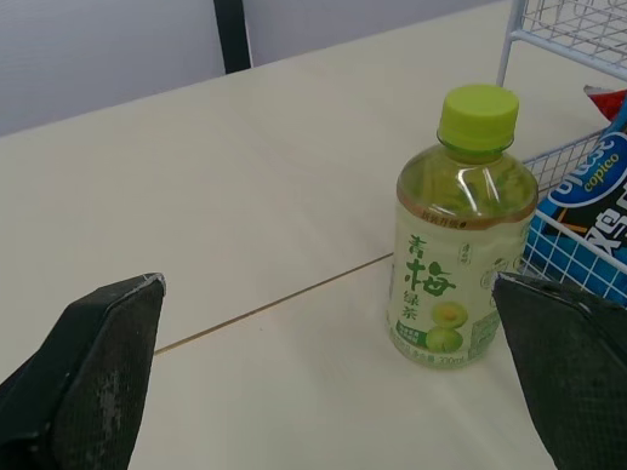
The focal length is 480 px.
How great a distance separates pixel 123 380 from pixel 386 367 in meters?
0.23

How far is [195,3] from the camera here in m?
0.69

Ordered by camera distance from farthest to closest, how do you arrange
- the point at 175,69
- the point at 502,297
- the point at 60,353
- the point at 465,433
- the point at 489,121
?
the point at 175,69, the point at 465,433, the point at 489,121, the point at 502,297, the point at 60,353

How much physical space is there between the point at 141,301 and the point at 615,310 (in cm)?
7.8

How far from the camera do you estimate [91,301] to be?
0.08 metres

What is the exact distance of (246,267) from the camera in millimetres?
360

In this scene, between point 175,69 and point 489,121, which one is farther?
point 175,69

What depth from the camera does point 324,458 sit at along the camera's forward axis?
24.9 centimetres

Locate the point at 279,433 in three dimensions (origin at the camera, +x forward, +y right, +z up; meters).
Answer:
(0.260, -0.019, -0.110)

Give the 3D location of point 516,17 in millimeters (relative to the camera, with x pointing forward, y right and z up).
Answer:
(249, 103, 111)

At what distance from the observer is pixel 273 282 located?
0.35 m

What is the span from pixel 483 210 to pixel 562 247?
0.11 m

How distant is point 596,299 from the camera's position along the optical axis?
7.8cm

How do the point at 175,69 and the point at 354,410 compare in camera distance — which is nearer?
the point at 354,410

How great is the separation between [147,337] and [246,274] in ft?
0.88

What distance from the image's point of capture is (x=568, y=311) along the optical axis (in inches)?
3.06

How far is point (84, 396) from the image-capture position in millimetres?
62

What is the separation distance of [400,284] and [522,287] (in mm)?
155

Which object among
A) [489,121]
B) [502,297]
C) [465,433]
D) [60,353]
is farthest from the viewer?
[465,433]

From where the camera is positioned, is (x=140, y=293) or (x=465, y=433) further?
(x=465, y=433)

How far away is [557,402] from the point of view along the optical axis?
3.15 inches

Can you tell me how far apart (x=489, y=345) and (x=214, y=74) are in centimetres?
64.5

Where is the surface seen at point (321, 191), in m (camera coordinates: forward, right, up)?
(0.419, 0.007, 0.037)
